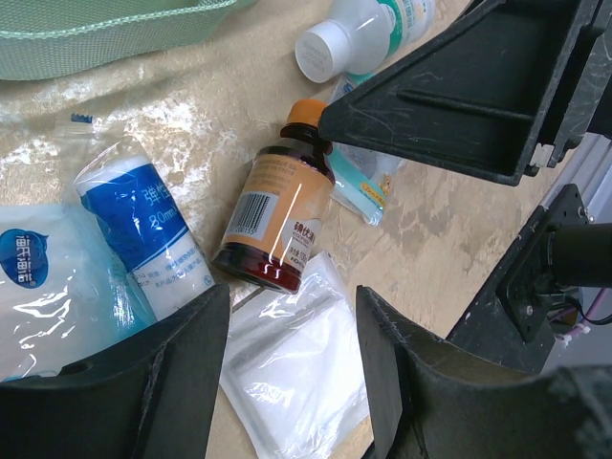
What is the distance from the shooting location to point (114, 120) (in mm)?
171

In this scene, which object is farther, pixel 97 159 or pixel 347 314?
pixel 347 314

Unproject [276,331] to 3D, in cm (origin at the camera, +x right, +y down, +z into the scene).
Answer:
(-2.0, 5.4, 20.6)

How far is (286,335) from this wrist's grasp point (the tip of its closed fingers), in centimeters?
6.7

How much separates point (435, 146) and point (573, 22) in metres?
0.056

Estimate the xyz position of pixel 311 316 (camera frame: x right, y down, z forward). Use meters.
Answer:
(-0.001, 0.049, 0.215)

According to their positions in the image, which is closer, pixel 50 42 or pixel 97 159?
pixel 50 42

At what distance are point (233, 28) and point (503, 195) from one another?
289mm

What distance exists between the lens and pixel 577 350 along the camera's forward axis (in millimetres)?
426

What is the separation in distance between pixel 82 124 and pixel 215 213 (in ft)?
0.235

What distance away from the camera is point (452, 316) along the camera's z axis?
30.9cm

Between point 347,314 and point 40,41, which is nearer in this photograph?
point 40,41

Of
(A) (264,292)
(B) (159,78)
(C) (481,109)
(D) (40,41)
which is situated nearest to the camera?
(D) (40,41)

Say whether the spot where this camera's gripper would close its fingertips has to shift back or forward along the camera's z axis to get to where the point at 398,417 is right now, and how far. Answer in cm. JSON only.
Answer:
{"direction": "back", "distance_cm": 6.7}

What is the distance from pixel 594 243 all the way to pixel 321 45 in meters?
0.313

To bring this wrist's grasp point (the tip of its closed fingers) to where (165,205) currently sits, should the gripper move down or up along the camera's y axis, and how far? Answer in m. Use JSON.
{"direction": "up", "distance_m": 0.036}

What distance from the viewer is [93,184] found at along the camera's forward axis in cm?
14.4

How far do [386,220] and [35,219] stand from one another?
0.205m

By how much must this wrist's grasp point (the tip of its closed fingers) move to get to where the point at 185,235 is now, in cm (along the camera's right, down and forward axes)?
(-4.6, -2.3, 1.2)

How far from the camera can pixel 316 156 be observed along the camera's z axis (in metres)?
0.182

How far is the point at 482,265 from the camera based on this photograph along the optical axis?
336mm

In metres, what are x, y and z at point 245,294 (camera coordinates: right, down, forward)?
(-0.037, 0.034, 0.205)

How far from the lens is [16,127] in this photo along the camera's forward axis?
15.1 cm

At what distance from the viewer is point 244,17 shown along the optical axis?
0.212 meters

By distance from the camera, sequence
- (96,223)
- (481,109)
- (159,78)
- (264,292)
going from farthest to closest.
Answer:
(264,292)
(159,78)
(96,223)
(481,109)

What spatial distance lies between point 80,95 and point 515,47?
17.9 centimetres

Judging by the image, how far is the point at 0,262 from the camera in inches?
5.32
